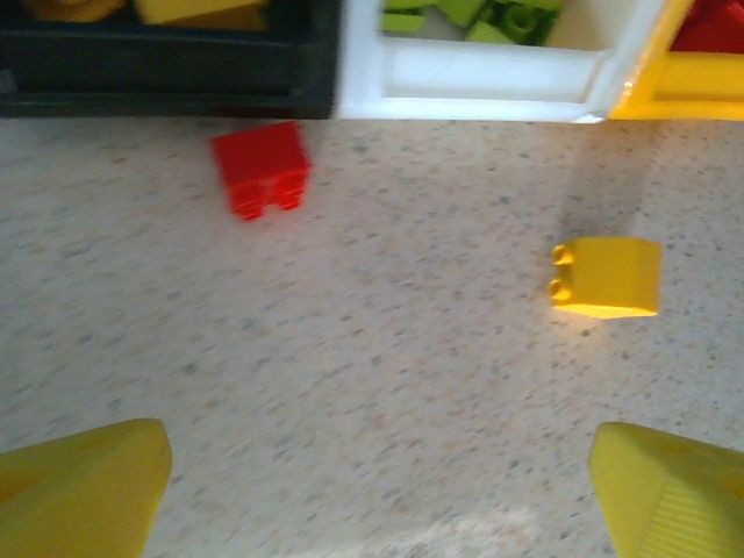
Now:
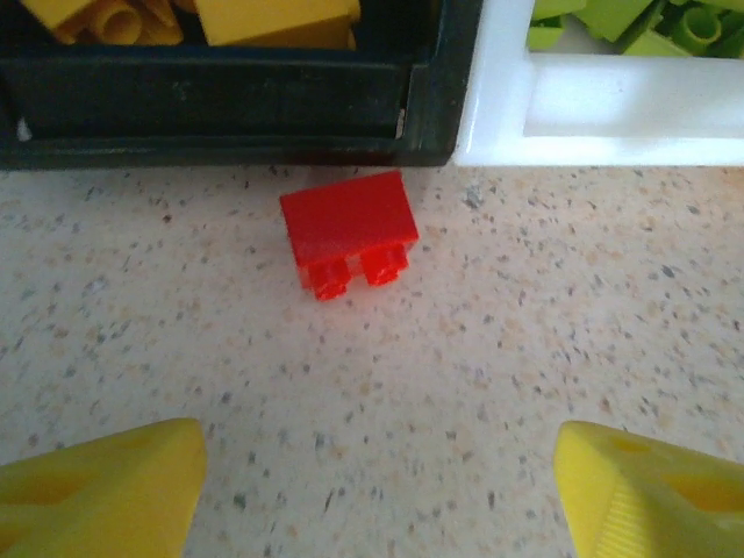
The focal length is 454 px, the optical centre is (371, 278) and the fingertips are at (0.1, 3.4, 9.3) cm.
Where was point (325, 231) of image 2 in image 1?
[243, 163]
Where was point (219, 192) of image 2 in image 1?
[161, 139]
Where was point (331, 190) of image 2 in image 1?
[248, 133]
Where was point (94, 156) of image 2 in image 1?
[61, 107]
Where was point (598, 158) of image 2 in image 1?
[444, 115]
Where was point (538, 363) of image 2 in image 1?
[410, 266]
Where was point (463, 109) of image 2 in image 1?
[337, 77]
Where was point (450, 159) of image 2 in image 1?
[333, 113]
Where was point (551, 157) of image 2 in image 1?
[408, 113]
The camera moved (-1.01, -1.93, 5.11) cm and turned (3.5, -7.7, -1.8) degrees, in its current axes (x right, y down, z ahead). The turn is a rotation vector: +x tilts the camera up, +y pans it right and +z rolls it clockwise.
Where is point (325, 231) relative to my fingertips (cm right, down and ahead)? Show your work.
Match in image 1: (243, 163)
Lens distortion: small
Without the rotation = (243, 163) rotated by (-3.5, 7.7, 1.8) degrees = (311, 192)
Parallax in y = 192 - 231 = -39 px
Pixels from centre = 192 - 278 = -86 px
Depth = (focal length * move down - pixels from centre * move ahead) / parallax = (454 * (-1.93) - (-86) * 5.11) / (-39) = (-876.22 - (-439.46)) / (-39) = -436.76 / (-39) = 11.2 cm
Right of the camera = (x - centre x) * depth / focal length = (325 - 371) * 11.2 / 454 = -1.1 cm
Down from the camera = (y - centre y) * depth / focal length = (231 - 278) * 11.2 / 454 = -1.2 cm
Offset = (right, down, depth) - fingertips = (-1.1, -1.2, 11.2) - (0.1, 3.4, 9.3) = (-1.2, -4.6, 1.9) cm
Between the fingers? no
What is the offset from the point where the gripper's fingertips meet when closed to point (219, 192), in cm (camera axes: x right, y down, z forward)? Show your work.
Match in image 1: (161, 139)
Lens distortion: small, but there's too little parallax to triangulate reliably
Depth by eye ~ 14.2 cm
Right of the camera = (x - centre x) * depth / focal length = (219 - 371) * 14.2 / 454 = -4.8 cm
Down from the camera = (y - centre y) * depth / focal length = (192 - 278) * 14.2 / 454 = -2.7 cm
Offset = (right, down, depth) - fingertips = (-4.8, -2.7, 14.2) - (0.1, 3.4, 9.3) = (-4.9, -6.1, 4.9) cm
Between the fingers? no
